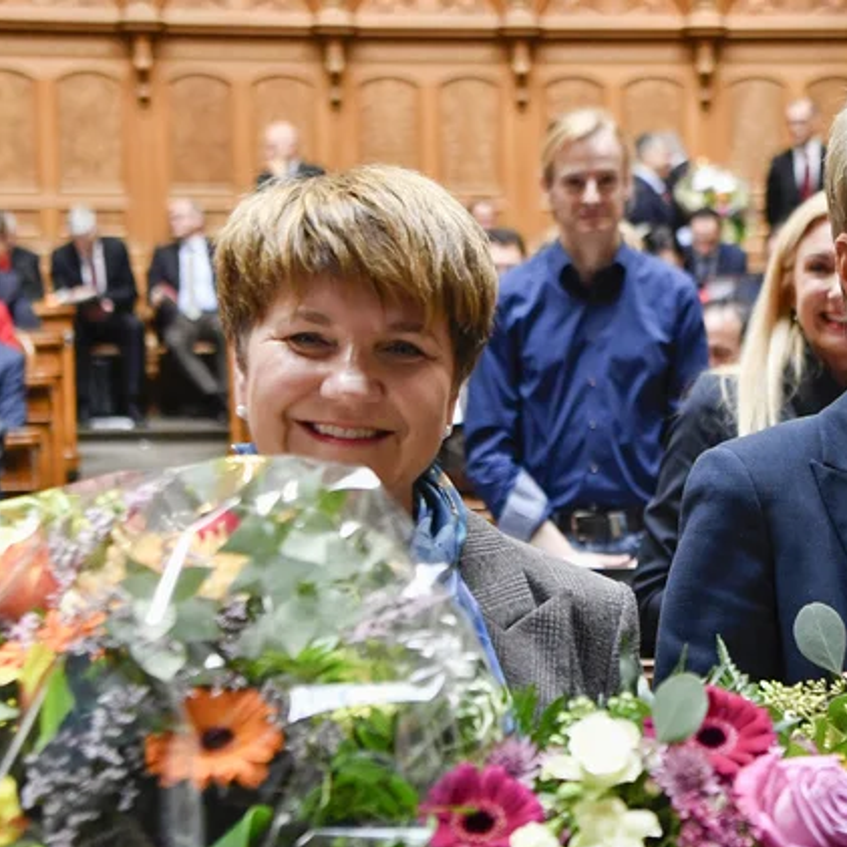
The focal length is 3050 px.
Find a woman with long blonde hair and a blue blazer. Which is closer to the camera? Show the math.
Woman with long blonde hair: at (759, 381), depth ≈ 319.8 cm
Blue blazer: at (845, 532), depth ≈ 241.4 cm
Comparison: 241.4 < 319.8
Closer: blue blazer
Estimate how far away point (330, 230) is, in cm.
229.4
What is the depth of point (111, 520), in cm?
197.5
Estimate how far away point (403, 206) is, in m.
2.301
